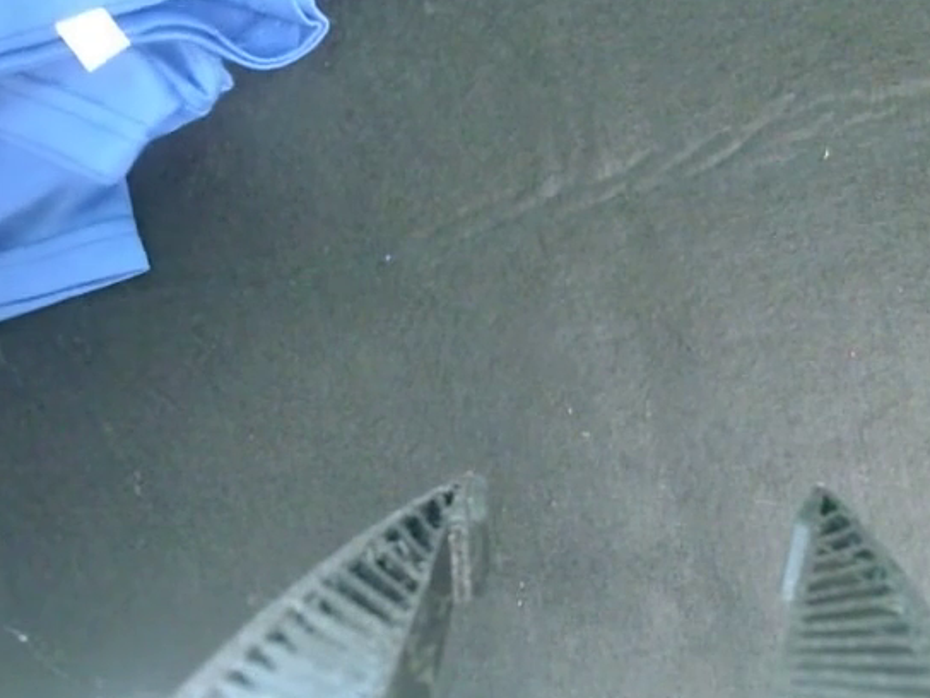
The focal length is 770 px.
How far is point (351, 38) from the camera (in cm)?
24.6
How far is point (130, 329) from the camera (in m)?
0.26
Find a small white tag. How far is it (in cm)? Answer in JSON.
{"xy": [91, 38], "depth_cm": 20.8}
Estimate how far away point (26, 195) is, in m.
0.23
